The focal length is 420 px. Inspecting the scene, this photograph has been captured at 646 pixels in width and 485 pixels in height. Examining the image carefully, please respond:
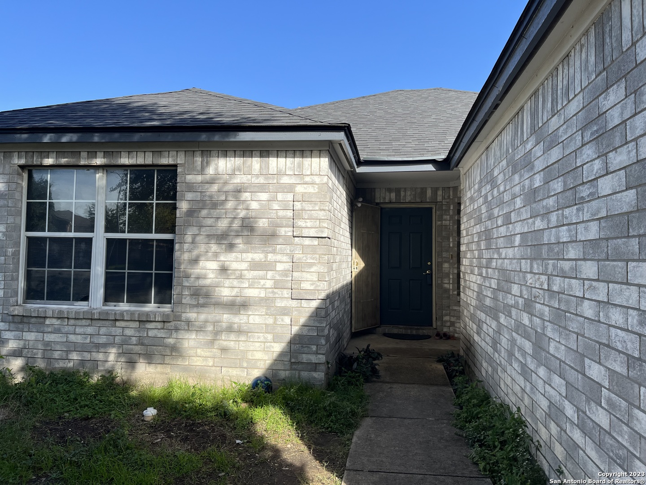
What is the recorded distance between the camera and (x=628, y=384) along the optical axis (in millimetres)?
1898

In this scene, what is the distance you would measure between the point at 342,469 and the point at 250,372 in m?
1.79

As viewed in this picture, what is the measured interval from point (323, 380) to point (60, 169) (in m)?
4.15

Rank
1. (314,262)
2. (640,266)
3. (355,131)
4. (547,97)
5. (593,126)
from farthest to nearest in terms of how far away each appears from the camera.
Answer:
1. (355,131)
2. (314,262)
3. (547,97)
4. (593,126)
5. (640,266)

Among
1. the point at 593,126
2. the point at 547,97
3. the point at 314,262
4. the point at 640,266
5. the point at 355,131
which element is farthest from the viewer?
the point at 355,131

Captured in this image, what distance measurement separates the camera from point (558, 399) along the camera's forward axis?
104 inches

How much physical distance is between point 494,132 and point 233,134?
280 cm

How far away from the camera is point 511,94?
356 cm

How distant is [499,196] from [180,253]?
3572mm

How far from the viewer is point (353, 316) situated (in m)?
7.48

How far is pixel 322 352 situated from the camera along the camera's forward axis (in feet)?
15.7

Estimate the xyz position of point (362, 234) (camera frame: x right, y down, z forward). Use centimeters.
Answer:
(72, -15, 771)

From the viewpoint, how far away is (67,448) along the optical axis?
352 cm

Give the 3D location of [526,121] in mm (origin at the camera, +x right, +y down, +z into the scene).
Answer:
(1624, -959, 3371)

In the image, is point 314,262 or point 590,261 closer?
point 590,261

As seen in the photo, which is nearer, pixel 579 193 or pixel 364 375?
pixel 579 193

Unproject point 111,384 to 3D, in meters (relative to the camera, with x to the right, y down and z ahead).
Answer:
(-2.44, 1.63, 4.88)

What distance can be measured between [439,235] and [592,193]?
5650mm

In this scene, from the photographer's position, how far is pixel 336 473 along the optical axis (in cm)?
329

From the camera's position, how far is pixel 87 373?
16.4ft

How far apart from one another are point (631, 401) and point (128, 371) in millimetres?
4894

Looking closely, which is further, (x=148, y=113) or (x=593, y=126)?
(x=148, y=113)

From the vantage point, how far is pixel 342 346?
636cm
